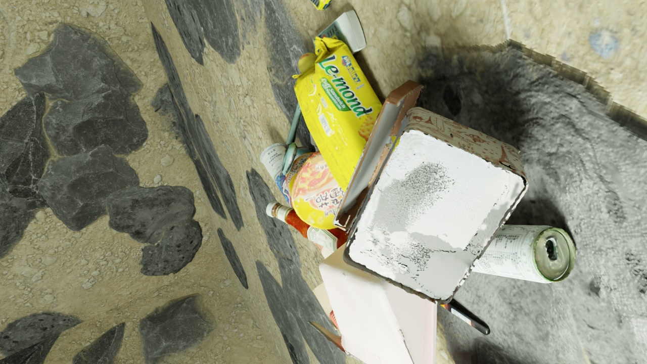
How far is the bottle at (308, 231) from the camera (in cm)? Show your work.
Opposite edges: (265, 209), (344, 243)
Real span across the view ≈ 16.9 cm
Span in the image = √((344 - 265)² + (243 - 209)²) = 86 px
Focal length ≈ 460 px
Distance = focal length · real span / span in the image = 460 · 16.9 / 86 = 90.4 cm
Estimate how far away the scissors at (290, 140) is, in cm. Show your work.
Opposite edges: (299, 104), (286, 174)
Real span across the view ≈ 13.5 cm
Span in the image = √((299 - 286)² + (174 - 104)²) = 71 px
Distance = focal length · real span / span in the image = 460 · 13.5 / 71 = 87.5 cm
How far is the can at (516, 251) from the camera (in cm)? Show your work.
Opposite edges: (486, 248), (574, 262)
Real span across the view ≈ 10.0 cm
Span in the image = √((574 - 486)² + (262 - 248)²) = 89 px
Distance = focal length · real span / span in the image = 460 · 10.0 / 89 = 51.7 cm
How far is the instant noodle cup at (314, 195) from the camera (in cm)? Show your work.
Opposite edges: (295, 159), (335, 227)
Real span across the view ≈ 14.6 cm
Span in the image = √((335 - 295)² + (227 - 159)²) = 79 px
Distance = focal length · real span / span in the image = 460 · 14.6 / 79 = 85.0 cm
